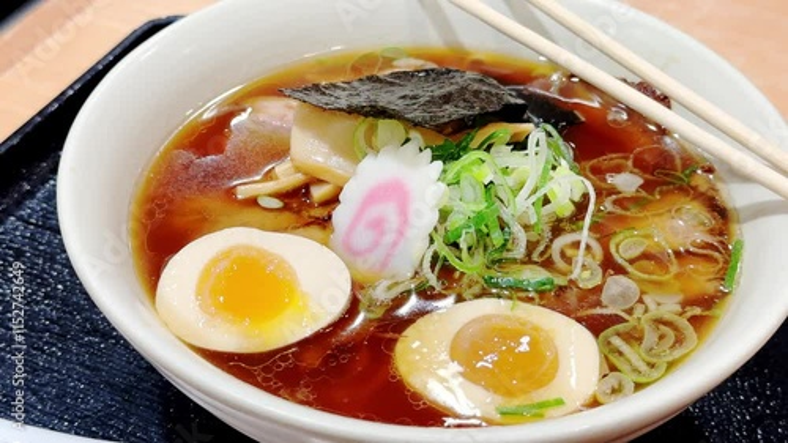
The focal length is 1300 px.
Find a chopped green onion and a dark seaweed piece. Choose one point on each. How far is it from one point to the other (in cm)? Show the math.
Chopped green onion: at (519, 282), depth: about 37.2 cm
Dark seaweed piece: at (415, 96), depth: about 39.4 cm
Offset across the image: about 6.3 cm
Depth offset = 39.4 - 37.2 = 2.2 cm
Total distance = sqrt(offset across the image^2 + depth offset^2) = sqrt(6.3^2 + 2.2^2) = 6.7 cm
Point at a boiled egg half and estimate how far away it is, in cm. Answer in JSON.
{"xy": [500, 361], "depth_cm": 34.7}
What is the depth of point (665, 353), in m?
0.355
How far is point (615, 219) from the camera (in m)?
0.401
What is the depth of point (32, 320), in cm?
40.0
